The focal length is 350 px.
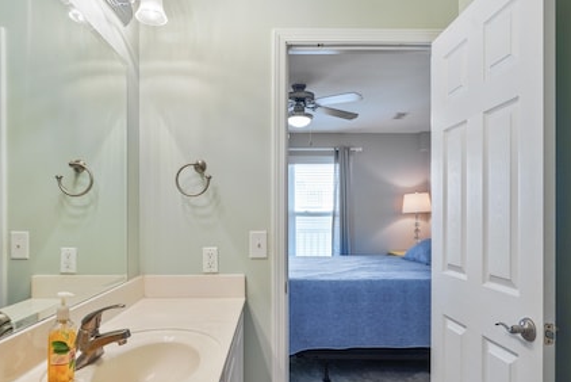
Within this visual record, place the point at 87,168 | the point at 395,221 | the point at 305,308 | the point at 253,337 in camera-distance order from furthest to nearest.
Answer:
the point at 395,221, the point at 305,308, the point at 253,337, the point at 87,168

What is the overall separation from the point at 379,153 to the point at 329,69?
8.73 ft

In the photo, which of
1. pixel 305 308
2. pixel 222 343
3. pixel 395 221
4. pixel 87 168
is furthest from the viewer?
pixel 395 221

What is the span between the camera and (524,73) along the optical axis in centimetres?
107

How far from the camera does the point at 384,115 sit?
446 cm

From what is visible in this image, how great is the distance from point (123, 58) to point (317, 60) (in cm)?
164

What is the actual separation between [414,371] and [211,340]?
2.26 m

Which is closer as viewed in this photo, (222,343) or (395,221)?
(222,343)

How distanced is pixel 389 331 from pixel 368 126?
3.16 m

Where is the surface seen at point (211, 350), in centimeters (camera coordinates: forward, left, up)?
(101, 22, -47)

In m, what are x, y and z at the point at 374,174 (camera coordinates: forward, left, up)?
(5.39, -1.32, 0.23)

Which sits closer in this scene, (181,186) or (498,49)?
(498,49)

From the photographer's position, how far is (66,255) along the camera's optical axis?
3.89 feet

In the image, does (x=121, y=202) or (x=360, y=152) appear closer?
(x=121, y=202)

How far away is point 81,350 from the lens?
90 centimetres

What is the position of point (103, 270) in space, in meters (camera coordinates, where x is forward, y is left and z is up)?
(1.34, 0.72, -0.31)

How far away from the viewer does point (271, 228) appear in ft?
5.30

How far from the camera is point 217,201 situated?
1.62 metres

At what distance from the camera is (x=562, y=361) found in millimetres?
1062

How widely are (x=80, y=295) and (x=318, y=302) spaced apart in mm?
1742

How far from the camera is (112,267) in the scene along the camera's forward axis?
1.40 metres

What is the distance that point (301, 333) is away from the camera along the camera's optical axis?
8.23ft

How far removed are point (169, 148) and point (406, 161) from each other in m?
4.44
